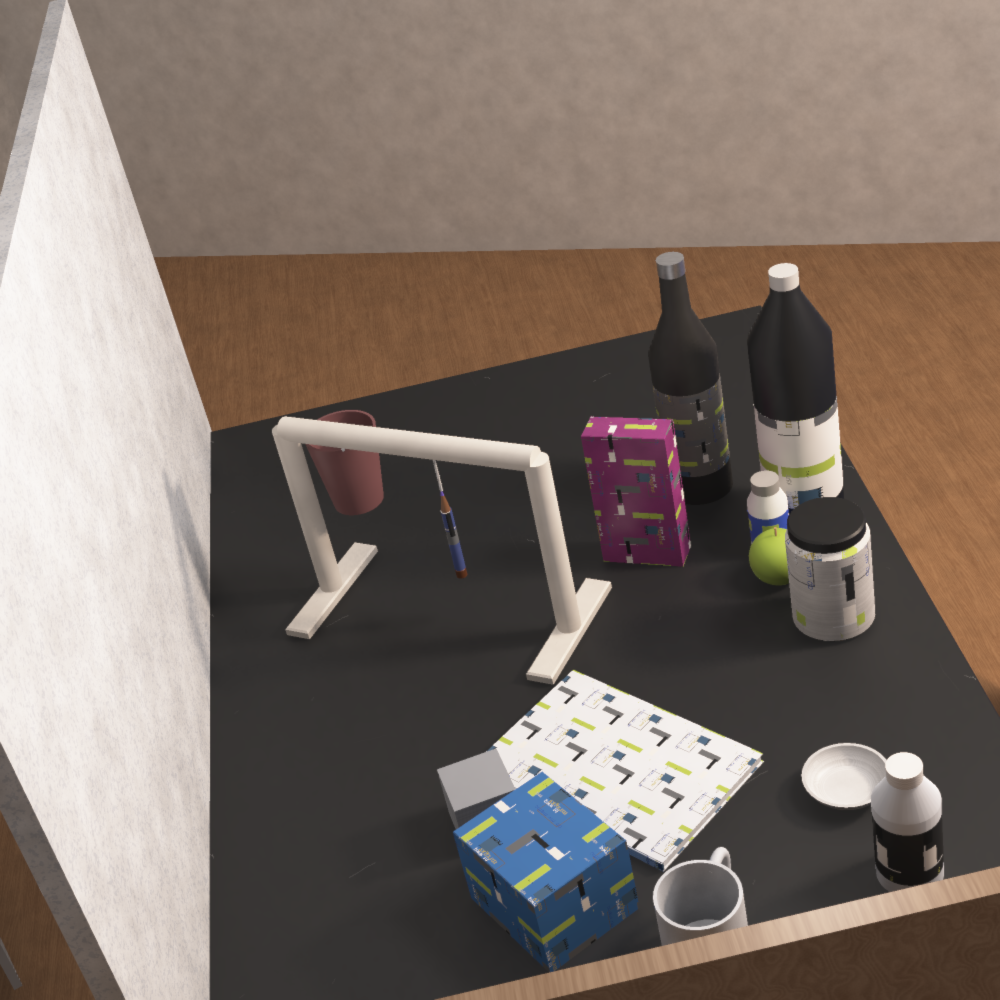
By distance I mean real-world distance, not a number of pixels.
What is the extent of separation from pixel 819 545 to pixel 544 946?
484 millimetres

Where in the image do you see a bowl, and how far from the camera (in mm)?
(843, 775), 1553 mm

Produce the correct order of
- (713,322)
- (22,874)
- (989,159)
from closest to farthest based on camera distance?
(713,322)
(22,874)
(989,159)

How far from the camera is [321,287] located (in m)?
4.461

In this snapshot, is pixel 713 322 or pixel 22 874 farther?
pixel 22 874

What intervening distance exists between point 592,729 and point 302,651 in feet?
1.216

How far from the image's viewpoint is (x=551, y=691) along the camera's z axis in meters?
1.706

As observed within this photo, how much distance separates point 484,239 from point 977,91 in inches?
51.61

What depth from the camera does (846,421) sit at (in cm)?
353.3

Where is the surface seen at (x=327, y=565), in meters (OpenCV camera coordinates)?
(-0.194, 0.074, 1.884)

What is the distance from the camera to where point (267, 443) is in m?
2.211

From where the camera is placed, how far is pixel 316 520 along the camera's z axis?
184.9 cm

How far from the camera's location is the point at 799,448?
1.782m

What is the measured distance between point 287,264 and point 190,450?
2.621 m

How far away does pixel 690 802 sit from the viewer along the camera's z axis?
1.550 metres

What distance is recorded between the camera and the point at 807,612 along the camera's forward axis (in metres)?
1.692

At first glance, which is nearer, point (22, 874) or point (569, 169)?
point (22, 874)

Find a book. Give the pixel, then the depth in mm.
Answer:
(628, 764), 1604 mm

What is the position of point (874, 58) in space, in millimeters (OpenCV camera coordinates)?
(857, -1010, 3839)
